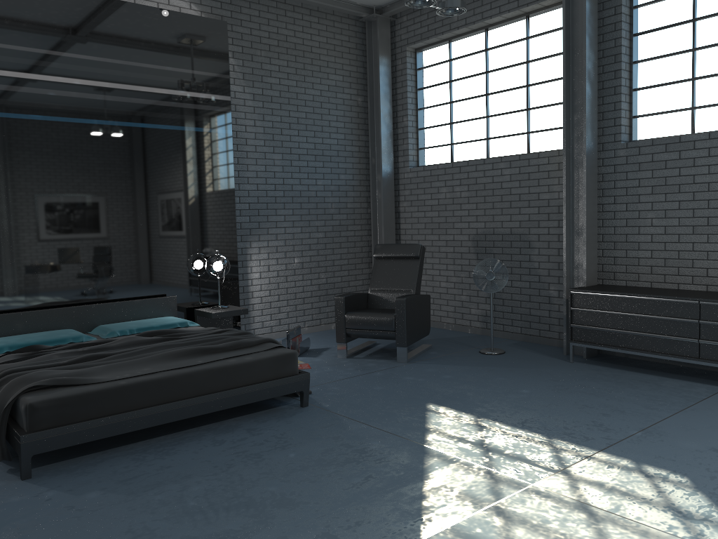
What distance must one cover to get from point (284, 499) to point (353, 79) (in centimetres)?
600

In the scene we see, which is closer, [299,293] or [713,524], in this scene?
[713,524]

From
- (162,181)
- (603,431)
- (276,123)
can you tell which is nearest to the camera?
(603,431)

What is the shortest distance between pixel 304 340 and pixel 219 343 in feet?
5.80

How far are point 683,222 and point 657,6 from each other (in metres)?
1.98

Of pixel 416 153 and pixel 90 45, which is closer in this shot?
pixel 90 45

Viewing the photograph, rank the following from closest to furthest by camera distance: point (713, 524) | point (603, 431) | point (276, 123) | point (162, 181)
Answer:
point (713, 524) < point (603, 431) < point (162, 181) < point (276, 123)

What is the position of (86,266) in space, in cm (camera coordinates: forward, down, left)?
(579, -3, 253)

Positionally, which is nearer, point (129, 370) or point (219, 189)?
point (129, 370)

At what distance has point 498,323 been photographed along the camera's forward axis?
6.99 meters

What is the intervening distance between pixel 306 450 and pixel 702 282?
12.2 ft

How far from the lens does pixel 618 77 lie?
18.8ft

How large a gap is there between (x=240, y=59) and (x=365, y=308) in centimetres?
308

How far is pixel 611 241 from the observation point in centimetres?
590

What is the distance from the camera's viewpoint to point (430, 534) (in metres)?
2.69

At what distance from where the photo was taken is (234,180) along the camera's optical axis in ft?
22.6

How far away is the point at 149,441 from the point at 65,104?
10.9 ft

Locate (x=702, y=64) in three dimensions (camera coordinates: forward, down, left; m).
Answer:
(5.36, -1.76, -2.96)

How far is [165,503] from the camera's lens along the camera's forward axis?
3068 millimetres

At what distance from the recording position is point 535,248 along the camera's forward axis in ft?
21.5

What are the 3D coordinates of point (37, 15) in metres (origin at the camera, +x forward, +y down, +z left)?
(5.44, -2.22, 2.81)

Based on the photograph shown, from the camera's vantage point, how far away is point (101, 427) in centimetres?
362

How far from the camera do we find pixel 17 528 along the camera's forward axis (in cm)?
286
